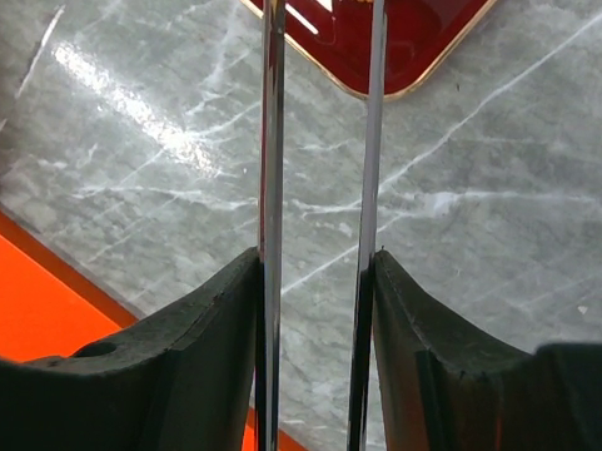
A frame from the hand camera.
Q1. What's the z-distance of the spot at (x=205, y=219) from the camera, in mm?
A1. Around 293 mm

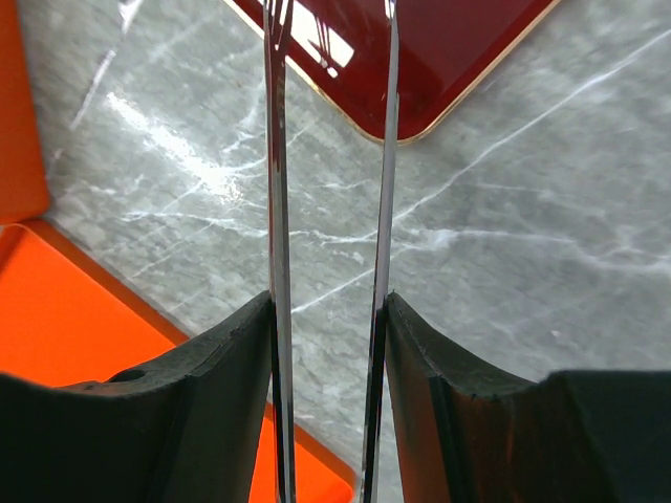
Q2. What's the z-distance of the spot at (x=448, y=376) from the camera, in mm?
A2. Around 74 mm

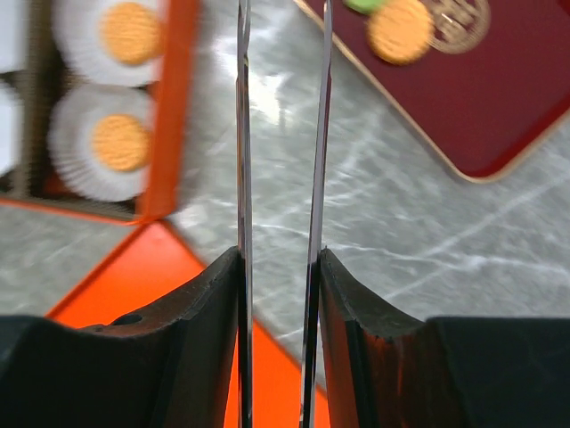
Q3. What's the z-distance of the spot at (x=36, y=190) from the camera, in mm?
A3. Around 278 mm

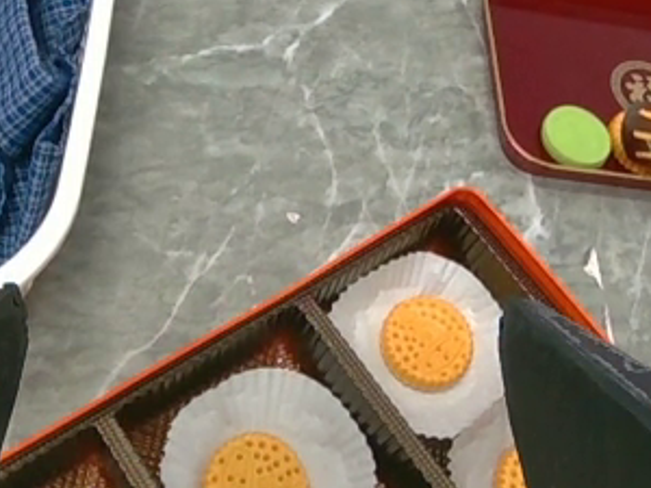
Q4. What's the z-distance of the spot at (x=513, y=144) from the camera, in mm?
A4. Around 509 mm

